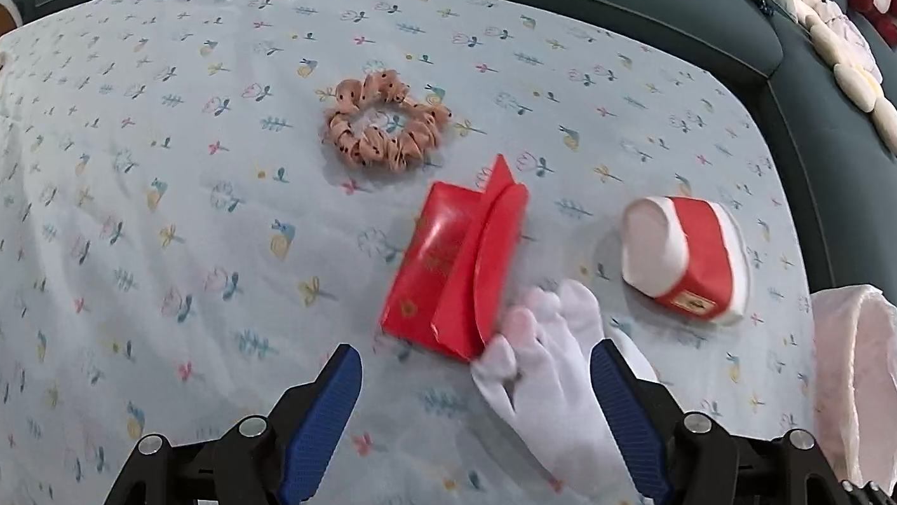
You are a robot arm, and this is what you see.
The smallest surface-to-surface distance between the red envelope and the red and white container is 2.5 inches.
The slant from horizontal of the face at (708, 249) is 9 deg.
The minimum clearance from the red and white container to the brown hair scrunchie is 4.5 inches.
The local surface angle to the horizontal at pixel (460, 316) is 35 deg.
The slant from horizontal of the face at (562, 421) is 21 deg.
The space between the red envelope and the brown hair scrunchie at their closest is 1.0 inches.
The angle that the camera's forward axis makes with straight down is 24 deg.
